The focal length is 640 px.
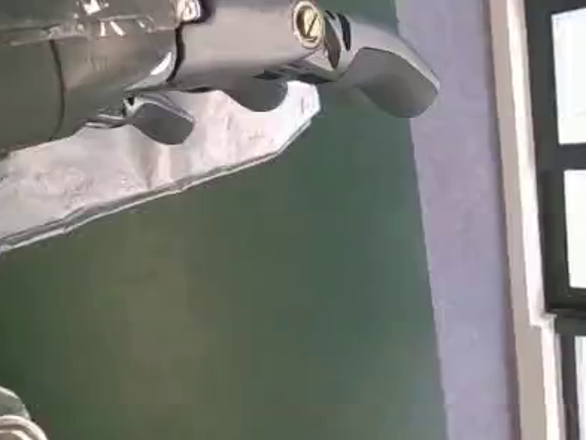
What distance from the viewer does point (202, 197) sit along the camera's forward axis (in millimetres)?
405

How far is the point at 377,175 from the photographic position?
1.852 feet

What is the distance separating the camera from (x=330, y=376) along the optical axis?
508 millimetres

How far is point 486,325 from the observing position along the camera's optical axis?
2.27m

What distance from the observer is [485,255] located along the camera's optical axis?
7.401 ft

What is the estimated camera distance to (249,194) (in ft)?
1.44

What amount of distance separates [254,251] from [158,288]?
0.283ft

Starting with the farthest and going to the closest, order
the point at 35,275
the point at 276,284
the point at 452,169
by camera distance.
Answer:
the point at 452,169 → the point at 276,284 → the point at 35,275

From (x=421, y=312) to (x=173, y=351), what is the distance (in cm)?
30.7

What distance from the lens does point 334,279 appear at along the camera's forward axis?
1.688 ft

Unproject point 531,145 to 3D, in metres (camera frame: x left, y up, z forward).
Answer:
(-0.876, 0.271, 2.424)

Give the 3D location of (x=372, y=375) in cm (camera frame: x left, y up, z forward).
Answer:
(-6.8, -13.6, 55.5)

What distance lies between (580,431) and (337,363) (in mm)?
2462

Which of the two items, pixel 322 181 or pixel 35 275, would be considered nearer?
pixel 35 275

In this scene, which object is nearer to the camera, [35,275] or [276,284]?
[35,275]

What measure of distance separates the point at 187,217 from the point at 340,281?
0.17 meters

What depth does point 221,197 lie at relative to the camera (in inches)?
16.43

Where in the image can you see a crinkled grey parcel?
(97, 170)
